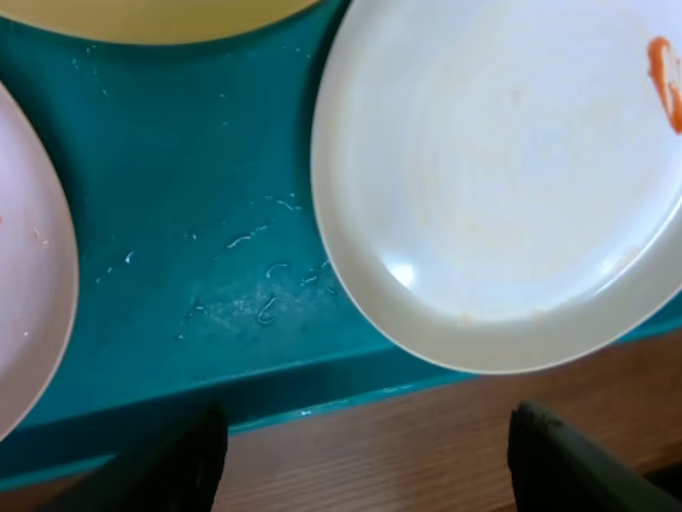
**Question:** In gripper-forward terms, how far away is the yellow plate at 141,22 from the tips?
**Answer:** About 7.3 cm

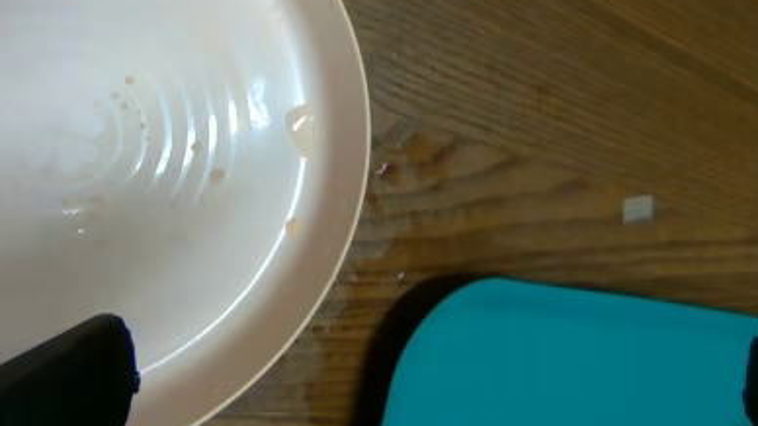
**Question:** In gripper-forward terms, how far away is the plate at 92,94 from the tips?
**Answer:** About 10.7 cm

